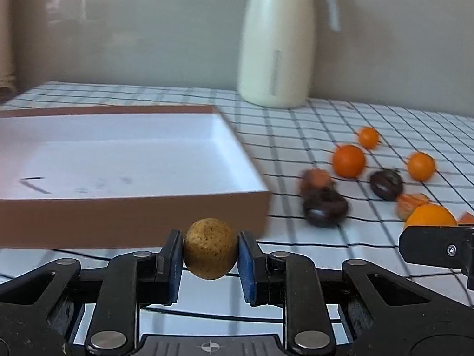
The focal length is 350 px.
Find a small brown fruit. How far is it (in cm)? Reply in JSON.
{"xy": [210, 249], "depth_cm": 13.4}
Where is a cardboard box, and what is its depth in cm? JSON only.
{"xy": [81, 221], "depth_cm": 23.7}
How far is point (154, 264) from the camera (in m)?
0.10
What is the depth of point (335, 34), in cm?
65.1
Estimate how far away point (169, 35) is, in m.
0.68
